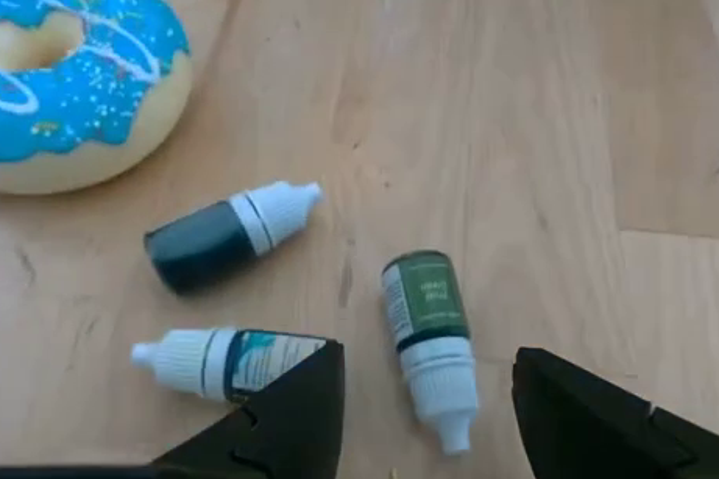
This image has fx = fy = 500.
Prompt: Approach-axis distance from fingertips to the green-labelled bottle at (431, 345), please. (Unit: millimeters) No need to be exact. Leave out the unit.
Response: 10

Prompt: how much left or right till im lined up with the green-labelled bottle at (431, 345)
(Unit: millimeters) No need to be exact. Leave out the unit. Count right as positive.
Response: +2

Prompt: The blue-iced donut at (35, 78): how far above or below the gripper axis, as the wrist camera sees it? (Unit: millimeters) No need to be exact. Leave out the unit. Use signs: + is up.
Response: +59

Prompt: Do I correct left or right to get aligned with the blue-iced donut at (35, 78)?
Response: left

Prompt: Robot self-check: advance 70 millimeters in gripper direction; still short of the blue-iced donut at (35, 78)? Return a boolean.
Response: False

